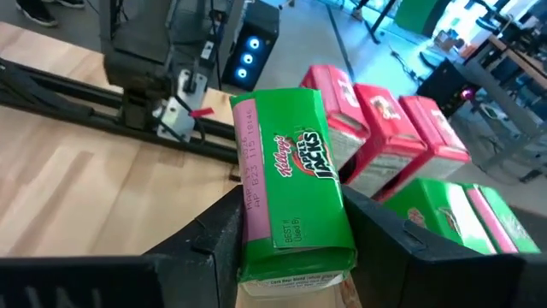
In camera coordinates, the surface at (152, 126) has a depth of 0.44 m.
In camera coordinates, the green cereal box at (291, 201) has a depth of 0.09 m.
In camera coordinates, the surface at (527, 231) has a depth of 2.27 m.
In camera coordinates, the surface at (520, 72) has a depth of 2.90 m.
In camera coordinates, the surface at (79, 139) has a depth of 0.41 m.
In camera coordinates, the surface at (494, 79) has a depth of 3.04 m.
